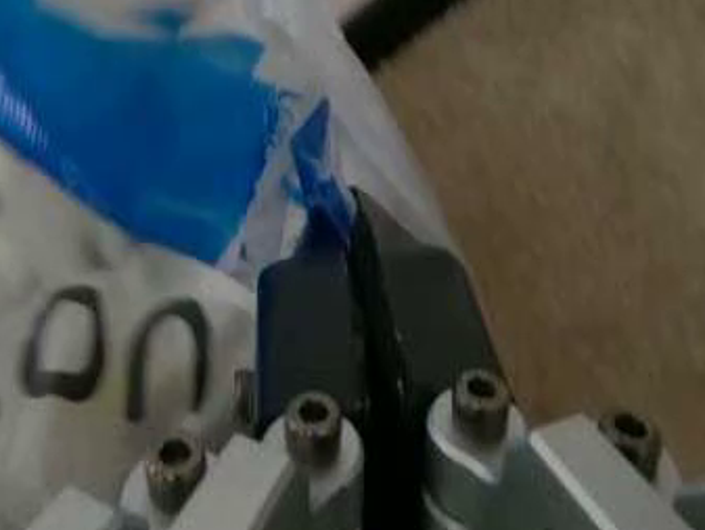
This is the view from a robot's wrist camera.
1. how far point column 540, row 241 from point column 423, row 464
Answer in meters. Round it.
Roughly 0.38 metres.
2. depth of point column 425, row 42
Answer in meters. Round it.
Roughly 0.57 metres.
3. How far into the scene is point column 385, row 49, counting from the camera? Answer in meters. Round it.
Roughly 0.57 metres.
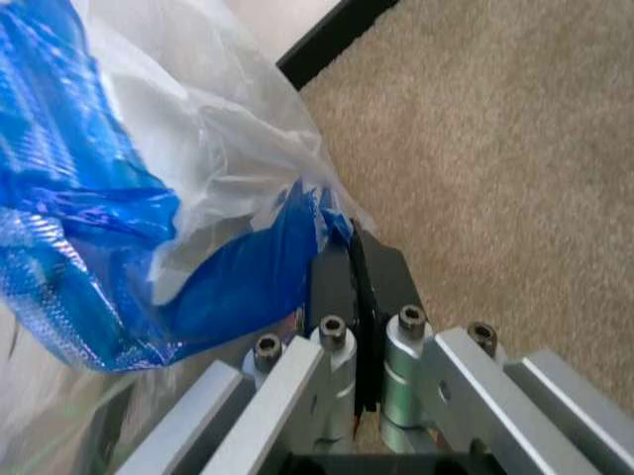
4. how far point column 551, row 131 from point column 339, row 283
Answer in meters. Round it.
Roughly 0.30 metres.
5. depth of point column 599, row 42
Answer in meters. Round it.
Roughly 0.30 metres.
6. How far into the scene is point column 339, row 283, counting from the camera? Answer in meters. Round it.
Roughly 0.11 metres.
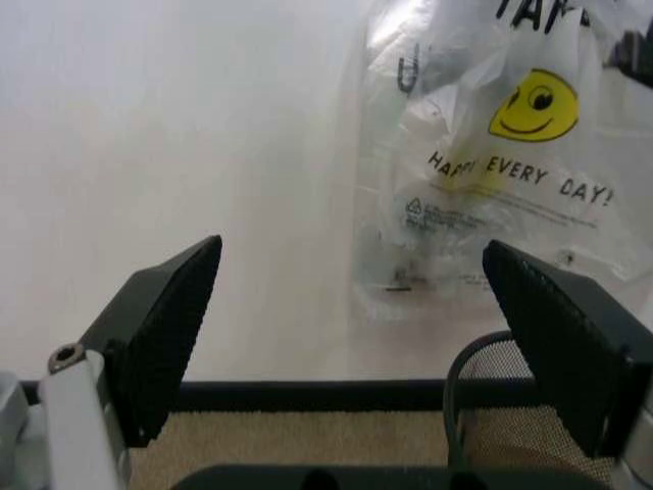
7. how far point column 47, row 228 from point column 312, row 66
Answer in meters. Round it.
Roughly 0.45 metres.
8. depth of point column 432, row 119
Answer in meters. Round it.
Roughly 0.42 metres.
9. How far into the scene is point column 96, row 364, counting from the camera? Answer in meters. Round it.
Roughly 0.07 metres.
